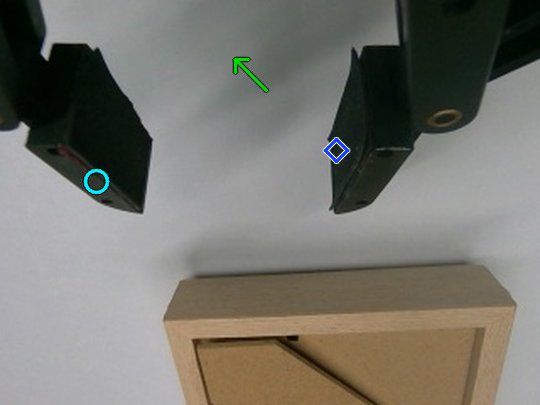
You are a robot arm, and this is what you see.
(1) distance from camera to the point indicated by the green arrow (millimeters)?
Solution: 120 millimeters
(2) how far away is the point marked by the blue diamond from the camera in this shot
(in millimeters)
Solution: 93 millimeters
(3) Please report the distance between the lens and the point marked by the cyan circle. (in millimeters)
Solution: 81 millimeters
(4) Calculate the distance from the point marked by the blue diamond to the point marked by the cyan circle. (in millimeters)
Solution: 57 millimeters
